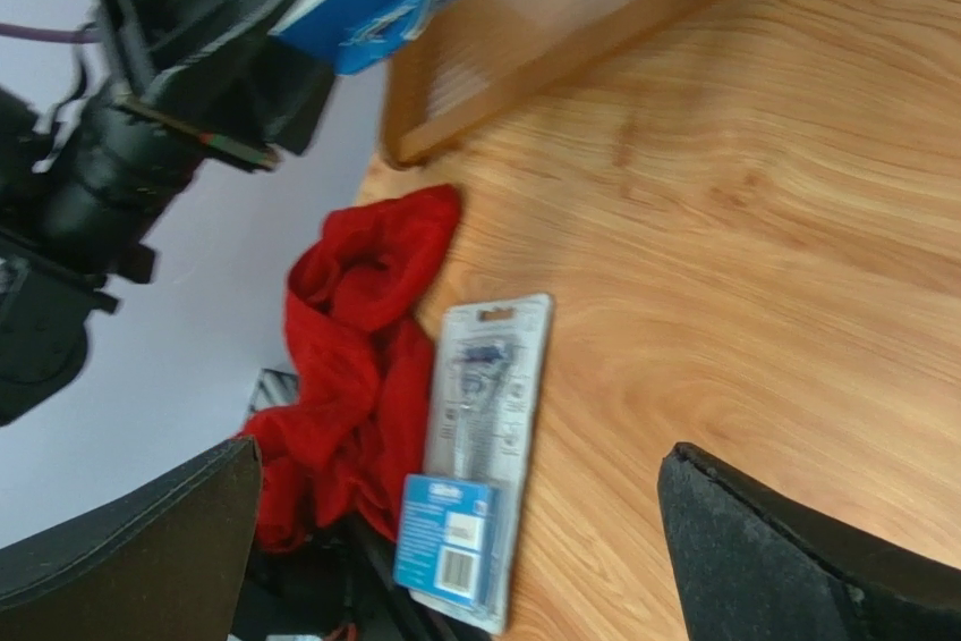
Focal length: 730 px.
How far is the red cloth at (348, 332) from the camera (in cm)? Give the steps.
Actual size ~ 24.2 cm
Edge pixels: (320, 526), (368, 205)
Apparent size = sqrt((368 - 320)**2 + (526 - 205)**2) = 325 px
Depth = focal length * actual size / apparent size = 730 * 24.2 / 325 = 54.4 cm
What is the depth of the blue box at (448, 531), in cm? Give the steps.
Actual size ~ 6.9 cm
Edge pixels: (439, 597), (456, 480)
Apparent size = sqrt((456 - 439)**2 + (597 - 480)**2) = 118 px
Depth = focal length * actual size / apparent size = 730 * 6.9 / 118 = 42.7 cm
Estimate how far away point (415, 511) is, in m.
0.46
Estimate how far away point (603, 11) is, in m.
0.44
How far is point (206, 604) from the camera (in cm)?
12.0
